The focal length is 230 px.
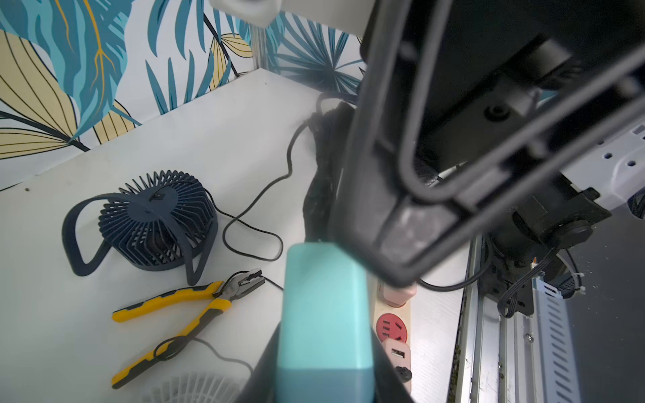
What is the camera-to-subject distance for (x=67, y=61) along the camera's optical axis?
1.289 ft

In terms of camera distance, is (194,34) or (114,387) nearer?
(114,387)

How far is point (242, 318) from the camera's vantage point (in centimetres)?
28.9

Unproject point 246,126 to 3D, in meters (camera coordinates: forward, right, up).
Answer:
(0.543, -0.182, 0.166)

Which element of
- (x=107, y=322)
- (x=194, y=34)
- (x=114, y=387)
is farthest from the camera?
(x=194, y=34)

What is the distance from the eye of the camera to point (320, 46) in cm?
64.9

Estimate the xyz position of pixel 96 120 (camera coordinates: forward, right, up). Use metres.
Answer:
(0.459, -0.460, 0.154)

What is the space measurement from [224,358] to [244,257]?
0.121 metres

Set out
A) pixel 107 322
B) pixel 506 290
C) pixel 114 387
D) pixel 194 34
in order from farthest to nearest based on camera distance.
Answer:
1. pixel 194 34
2. pixel 506 290
3. pixel 107 322
4. pixel 114 387

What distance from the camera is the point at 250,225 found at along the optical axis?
1.227 feet

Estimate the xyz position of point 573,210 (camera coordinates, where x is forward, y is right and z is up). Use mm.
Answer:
(269, 301, -11)

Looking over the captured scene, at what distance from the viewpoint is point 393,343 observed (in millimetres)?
224

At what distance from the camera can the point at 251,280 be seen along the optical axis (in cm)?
31.6

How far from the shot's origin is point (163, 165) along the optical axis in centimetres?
43.7

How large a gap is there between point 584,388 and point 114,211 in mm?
621

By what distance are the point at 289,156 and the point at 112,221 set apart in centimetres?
30.4

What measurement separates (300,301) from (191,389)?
0.211 m

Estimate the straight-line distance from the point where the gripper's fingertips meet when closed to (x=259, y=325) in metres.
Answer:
0.229

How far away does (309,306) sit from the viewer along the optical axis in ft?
0.215

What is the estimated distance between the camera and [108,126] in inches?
18.87

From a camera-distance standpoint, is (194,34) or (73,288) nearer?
(73,288)

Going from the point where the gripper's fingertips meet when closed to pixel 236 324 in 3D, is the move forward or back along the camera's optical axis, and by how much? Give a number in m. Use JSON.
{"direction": "forward", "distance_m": 0.190}

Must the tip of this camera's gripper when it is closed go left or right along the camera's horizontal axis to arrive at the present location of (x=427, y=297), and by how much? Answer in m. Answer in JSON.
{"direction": "right", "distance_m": 0.155}

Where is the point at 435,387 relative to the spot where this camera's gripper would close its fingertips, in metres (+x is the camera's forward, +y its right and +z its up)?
(0.170, 0.134, -0.156)

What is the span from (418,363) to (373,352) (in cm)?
27.2

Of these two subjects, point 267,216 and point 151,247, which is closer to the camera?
point 151,247

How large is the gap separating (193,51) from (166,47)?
6.9cm
